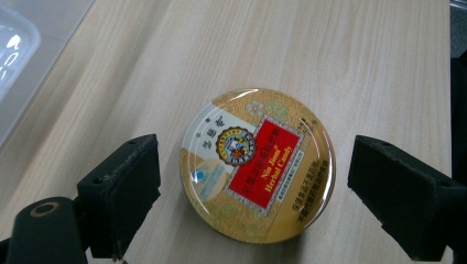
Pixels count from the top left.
How wide must the gripper open to fit around the round gold candy tin, in centimetres?
Answer:
Just about 6.8cm.
Quick one: depth of the round gold candy tin, in centimetres?
Answer:
The camera is 10.5cm from the round gold candy tin.
From the camera, how far is the box, in centimetres?
Answer:
Somewhere near 8.5cm.
how far between the round gold candy tin at column 257, row 165 and the box at column 17, row 50
I need it in centimetres.
Answer:
Just about 10.1cm.
